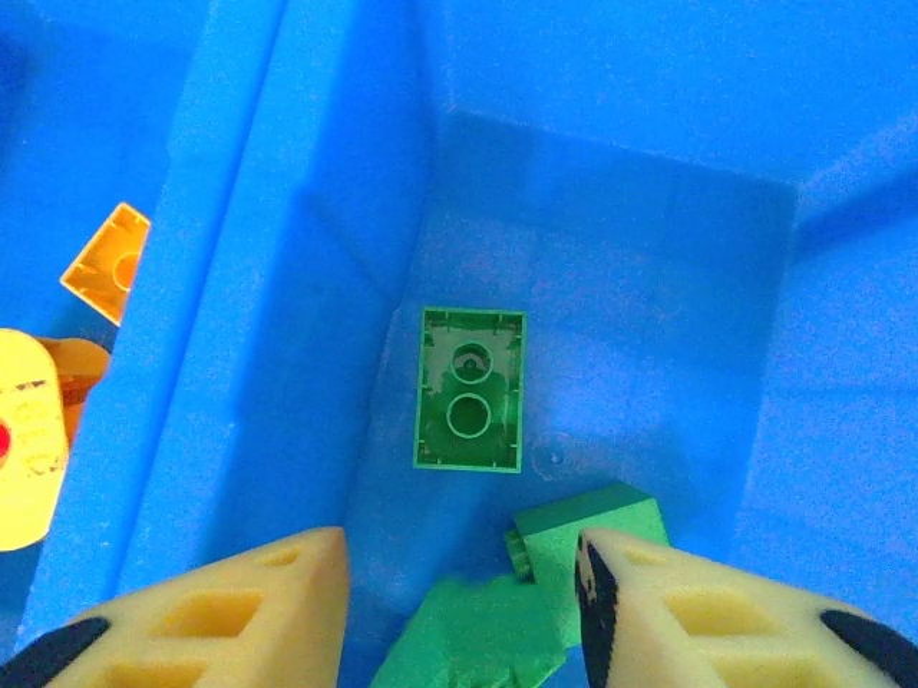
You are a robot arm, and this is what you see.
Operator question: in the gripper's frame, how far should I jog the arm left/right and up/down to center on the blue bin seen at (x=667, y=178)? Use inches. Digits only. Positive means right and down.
(+2.9, -1.5)
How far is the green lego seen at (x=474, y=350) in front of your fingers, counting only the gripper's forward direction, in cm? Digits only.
8.6
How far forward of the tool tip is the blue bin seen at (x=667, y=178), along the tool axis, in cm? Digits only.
13.3
